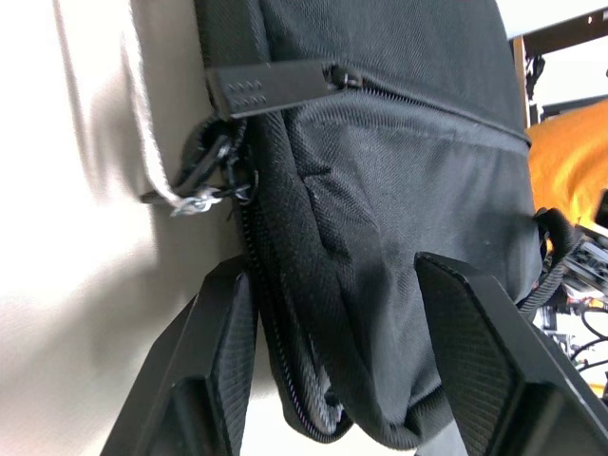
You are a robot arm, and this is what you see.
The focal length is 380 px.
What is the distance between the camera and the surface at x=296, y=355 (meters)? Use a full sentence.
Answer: The camera sees the surface at x=296, y=355 at a depth of 0.08 m.
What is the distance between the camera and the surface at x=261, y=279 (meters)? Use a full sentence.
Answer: The camera sees the surface at x=261, y=279 at a depth of 0.08 m.
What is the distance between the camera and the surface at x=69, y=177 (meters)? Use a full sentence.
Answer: The camera sees the surface at x=69, y=177 at a depth of 0.08 m.
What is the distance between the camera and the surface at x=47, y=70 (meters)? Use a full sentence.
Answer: The camera sees the surface at x=47, y=70 at a depth of 0.07 m.
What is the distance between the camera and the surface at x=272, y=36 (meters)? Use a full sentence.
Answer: The camera sees the surface at x=272, y=36 at a depth of 0.08 m.
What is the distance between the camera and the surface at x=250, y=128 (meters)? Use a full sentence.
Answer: The camera sees the surface at x=250, y=128 at a depth of 0.08 m.
